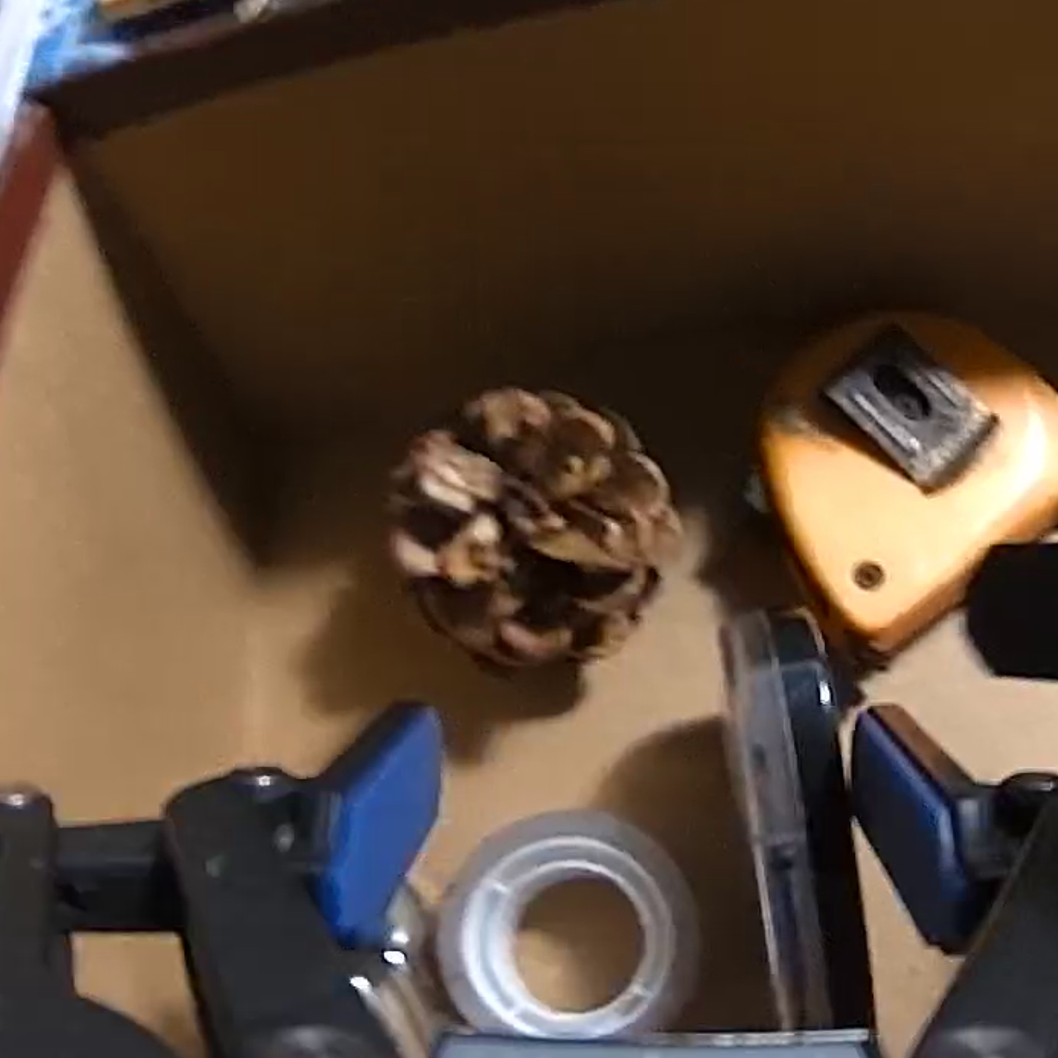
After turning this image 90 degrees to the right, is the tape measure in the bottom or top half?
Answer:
bottom
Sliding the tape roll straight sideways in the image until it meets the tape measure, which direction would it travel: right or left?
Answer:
right
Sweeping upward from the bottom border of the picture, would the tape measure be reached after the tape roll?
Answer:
yes
